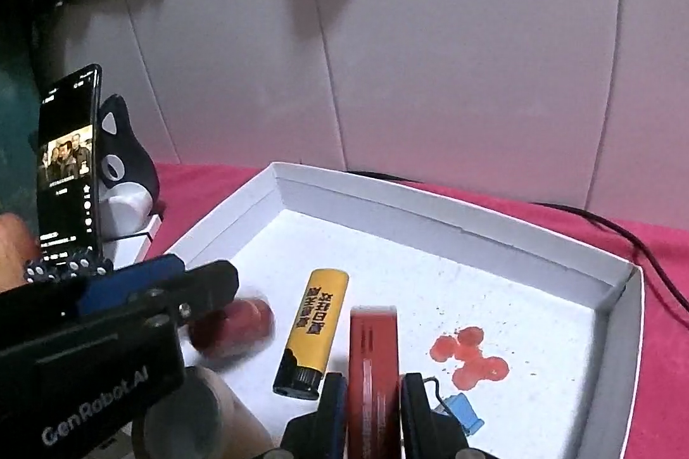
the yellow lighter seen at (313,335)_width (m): 0.02
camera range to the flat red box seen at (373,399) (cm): 12
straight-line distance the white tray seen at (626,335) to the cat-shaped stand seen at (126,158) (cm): 36
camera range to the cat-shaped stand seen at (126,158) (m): 0.26
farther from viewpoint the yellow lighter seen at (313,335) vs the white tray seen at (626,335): yellow lighter
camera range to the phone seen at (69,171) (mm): 220
